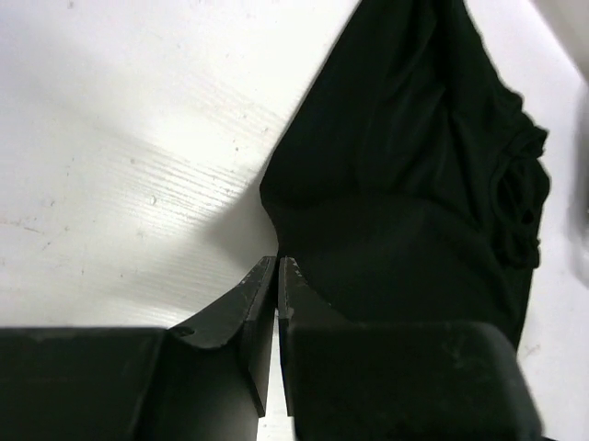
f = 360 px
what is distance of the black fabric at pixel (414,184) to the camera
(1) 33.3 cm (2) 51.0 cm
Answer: (1) 33.3 cm
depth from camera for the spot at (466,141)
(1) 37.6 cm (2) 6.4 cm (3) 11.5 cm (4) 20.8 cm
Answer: (1) 37.6 cm
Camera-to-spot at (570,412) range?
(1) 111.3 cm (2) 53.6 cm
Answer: (2) 53.6 cm
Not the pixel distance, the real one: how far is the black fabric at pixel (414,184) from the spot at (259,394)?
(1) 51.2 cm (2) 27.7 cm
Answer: (2) 27.7 cm
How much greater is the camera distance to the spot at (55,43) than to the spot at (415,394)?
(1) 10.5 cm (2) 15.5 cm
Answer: (2) 15.5 cm
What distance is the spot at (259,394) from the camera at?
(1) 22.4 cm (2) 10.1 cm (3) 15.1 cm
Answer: (2) 10.1 cm
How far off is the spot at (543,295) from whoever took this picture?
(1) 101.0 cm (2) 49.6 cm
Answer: (2) 49.6 cm
